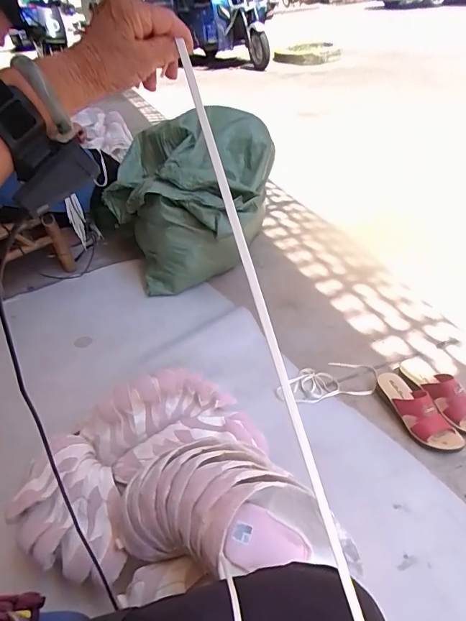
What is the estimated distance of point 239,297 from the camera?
1501 millimetres

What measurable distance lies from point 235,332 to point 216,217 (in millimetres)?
346

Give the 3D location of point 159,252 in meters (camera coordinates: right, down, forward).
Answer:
(-0.238, -0.187, 1.364)

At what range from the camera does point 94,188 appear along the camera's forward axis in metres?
1.442

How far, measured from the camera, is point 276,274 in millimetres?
1442

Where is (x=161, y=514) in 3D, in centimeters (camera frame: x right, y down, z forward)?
(-10.2, 29.0, 60.3)

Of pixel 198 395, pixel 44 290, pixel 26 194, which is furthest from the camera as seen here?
pixel 44 290

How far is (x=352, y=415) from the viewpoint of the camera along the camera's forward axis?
3.204ft

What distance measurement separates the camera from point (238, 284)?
1.484 metres

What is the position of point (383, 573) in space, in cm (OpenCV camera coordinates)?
(26.1, 45.6, 73.1)

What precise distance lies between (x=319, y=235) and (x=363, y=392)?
77.0 centimetres

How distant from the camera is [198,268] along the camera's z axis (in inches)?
51.89

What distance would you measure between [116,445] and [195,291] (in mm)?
653

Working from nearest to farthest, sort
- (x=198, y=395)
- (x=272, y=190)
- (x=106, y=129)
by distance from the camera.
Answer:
1. (x=198, y=395)
2. (x=106, y=129)
3. (x=272, y=190)

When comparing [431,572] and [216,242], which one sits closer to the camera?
[431,572]

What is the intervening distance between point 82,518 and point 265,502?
32.3 centimetres

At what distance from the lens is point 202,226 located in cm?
125.2

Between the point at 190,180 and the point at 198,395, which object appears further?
the point at 190,180

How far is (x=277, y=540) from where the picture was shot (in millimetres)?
576

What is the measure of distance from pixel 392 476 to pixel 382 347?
390 millimetres

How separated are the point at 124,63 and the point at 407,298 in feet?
3.712

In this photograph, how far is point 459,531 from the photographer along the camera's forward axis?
30.45 inches
